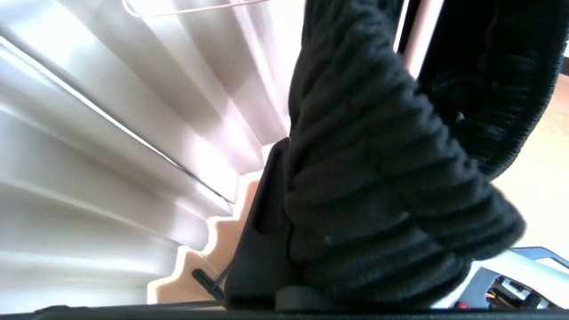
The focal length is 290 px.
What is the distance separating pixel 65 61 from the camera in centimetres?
57.3

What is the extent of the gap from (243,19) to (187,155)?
478mm

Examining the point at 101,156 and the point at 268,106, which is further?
the point at 268,106

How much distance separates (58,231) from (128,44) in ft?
1.73

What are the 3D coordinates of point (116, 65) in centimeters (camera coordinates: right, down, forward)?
(-38.3, -22.2, 67.5)

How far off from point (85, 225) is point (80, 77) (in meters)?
0.45

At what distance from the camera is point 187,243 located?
122.8 centimetres

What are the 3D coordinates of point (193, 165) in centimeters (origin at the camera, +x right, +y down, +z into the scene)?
(-31.1, 1.8, 103.0)

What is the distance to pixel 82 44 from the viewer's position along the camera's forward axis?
0.59 meters

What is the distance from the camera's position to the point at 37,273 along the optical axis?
0.79 metres

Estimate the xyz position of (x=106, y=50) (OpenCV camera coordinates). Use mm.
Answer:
(-386, -244, 638)

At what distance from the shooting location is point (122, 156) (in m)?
0.79

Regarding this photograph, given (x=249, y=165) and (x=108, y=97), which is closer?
(x=108, y=97)

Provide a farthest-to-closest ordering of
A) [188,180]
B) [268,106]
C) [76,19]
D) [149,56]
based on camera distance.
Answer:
1. [268,106]
2. [188,180]
3. [149,56]
4. [76,19]

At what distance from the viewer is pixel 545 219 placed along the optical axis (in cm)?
114.3

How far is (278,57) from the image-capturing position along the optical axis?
1170 millimetres

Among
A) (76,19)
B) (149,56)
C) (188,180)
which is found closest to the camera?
(76,19)

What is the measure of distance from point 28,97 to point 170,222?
663mm

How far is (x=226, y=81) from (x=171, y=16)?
0.32 meters

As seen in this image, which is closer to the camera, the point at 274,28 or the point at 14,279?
the point at 14,279

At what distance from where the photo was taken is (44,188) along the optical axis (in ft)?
2.21

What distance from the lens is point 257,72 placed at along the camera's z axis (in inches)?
41.90

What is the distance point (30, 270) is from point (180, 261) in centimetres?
64.2
